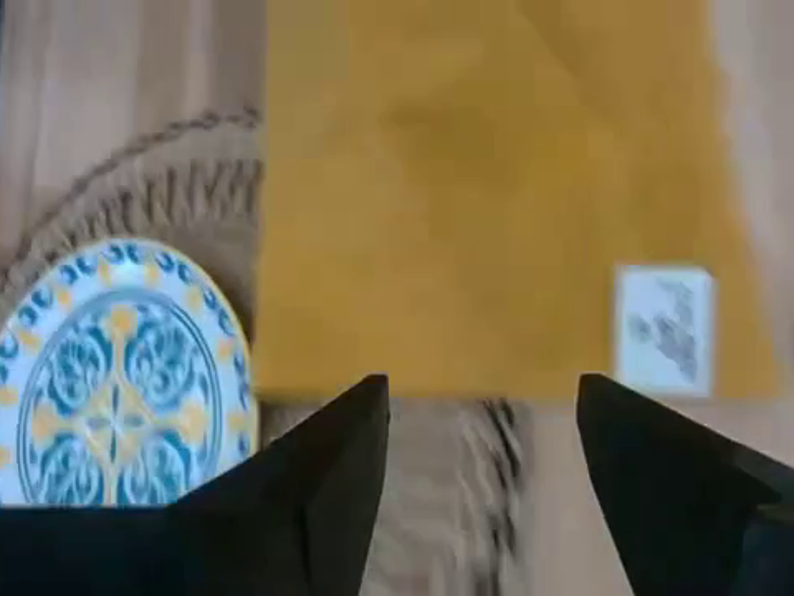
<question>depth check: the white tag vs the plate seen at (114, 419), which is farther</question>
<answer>plate</answer>
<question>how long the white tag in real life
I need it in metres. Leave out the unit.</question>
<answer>0.052</answer>
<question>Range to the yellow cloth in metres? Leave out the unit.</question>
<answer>0.255</answer>
